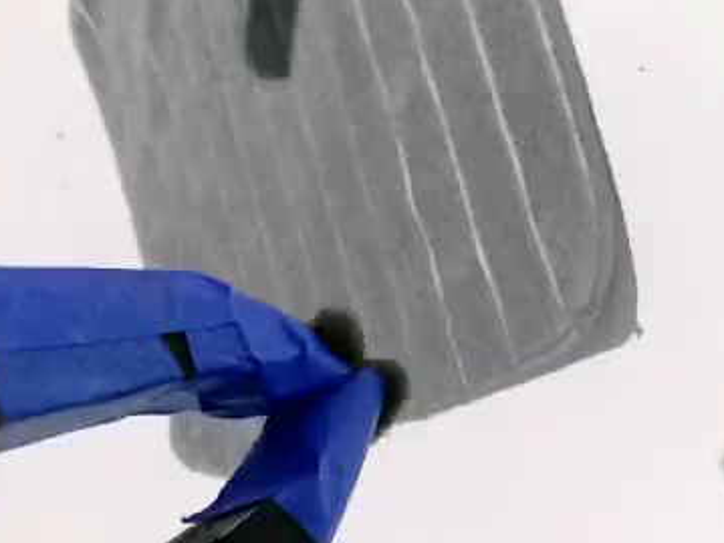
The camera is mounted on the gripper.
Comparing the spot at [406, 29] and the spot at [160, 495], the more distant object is the spot at [160, 495].
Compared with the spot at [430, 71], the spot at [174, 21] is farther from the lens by 15 centimeters.
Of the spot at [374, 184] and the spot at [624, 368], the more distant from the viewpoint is the spot at [374, 184].
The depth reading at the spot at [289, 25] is 39 centimeters.
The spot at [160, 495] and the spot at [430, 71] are 27 centimeters apart.
